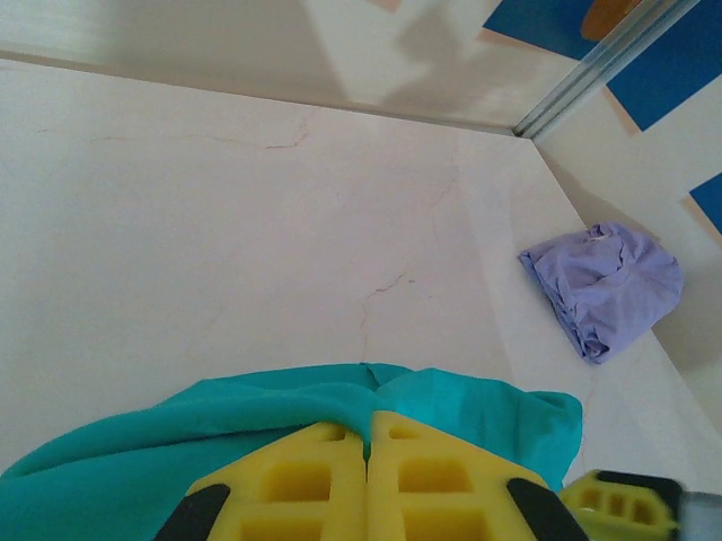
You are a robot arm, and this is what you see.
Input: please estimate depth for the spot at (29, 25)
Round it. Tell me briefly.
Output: Looks like 0.32 m.
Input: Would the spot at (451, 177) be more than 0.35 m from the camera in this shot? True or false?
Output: True
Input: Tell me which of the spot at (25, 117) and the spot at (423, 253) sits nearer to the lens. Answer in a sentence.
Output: That would be the spot at (25, 117).
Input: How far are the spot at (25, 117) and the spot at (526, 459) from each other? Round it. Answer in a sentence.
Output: My estimate is 0.41 m.
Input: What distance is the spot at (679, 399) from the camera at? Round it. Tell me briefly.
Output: 0.57 m or so.
